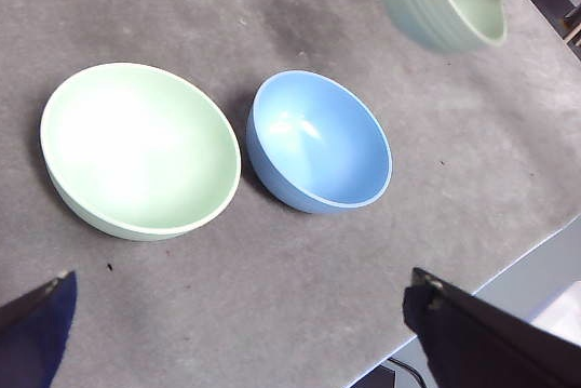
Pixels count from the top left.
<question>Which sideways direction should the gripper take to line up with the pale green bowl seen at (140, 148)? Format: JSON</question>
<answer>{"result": "left"}</answer>
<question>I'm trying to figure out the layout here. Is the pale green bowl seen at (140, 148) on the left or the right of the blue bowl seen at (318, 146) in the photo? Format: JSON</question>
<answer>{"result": "left"}</answer>
